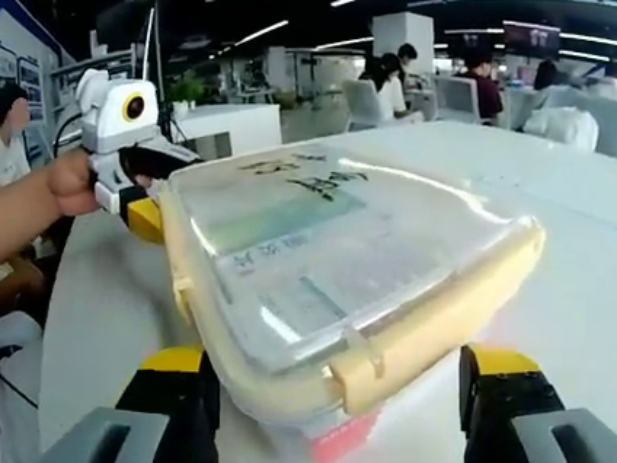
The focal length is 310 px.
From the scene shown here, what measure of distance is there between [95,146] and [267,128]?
1.98 m

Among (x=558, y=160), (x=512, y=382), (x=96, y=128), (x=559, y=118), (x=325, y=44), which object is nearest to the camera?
(x=512, y=382)

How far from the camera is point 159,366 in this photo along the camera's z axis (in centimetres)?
8.7

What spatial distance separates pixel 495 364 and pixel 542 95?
1490mm

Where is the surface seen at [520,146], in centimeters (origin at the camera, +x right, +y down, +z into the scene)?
(55.1, -21.8, 64.7)

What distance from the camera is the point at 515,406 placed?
0.06m

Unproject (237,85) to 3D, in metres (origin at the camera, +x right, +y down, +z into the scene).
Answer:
(-1.265, -2.499, 4.812)

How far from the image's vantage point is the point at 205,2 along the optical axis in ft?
13.37

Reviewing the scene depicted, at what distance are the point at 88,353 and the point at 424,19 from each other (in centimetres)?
547.3

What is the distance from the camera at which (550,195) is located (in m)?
0.36

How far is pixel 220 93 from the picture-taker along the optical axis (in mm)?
4766

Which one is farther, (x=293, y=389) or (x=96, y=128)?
(x=96, y=128)

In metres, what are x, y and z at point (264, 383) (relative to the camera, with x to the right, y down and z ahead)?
(-0.013, 0.042, 0.077)

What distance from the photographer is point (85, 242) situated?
1.115ft

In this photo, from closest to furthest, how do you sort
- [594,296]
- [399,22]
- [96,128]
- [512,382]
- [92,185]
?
[512,382] → [594,296] → [96,128] → [92,185] → [399,22]

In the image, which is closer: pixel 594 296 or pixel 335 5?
pixel 594 296

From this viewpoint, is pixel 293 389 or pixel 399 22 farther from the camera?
pixel 399 22

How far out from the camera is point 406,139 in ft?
2.39

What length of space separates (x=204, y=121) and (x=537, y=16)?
507.1cm

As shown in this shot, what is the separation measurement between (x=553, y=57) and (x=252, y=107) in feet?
10.05

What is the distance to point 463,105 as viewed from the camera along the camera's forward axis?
7.133ft

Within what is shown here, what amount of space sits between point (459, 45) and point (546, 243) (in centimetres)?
386.7

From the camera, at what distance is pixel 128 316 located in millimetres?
216
